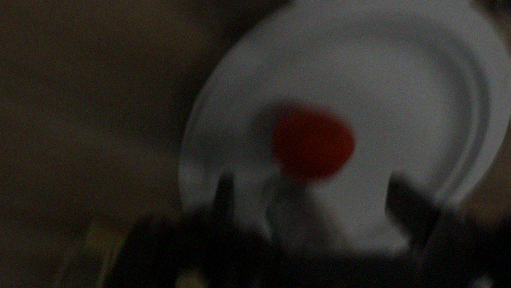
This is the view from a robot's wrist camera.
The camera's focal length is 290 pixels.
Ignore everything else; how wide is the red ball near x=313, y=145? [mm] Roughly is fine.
43

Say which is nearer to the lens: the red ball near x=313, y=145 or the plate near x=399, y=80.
red ball

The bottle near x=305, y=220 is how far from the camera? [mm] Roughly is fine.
167

